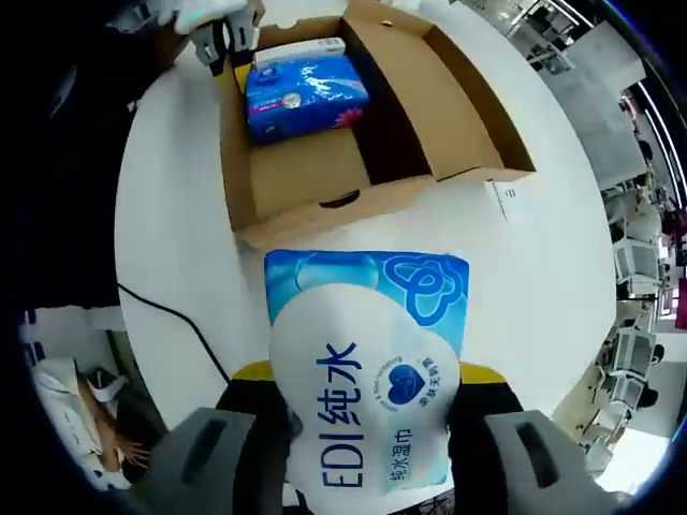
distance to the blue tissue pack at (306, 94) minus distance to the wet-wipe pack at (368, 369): 11.8 centimetres
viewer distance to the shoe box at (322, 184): 23.7 centimetres
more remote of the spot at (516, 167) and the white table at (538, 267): the white table at (538, 267)
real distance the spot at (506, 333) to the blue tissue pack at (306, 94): 39.2 centimetres
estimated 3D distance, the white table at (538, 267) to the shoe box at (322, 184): 35.1 centimetres
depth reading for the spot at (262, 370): 8.3 centimetres
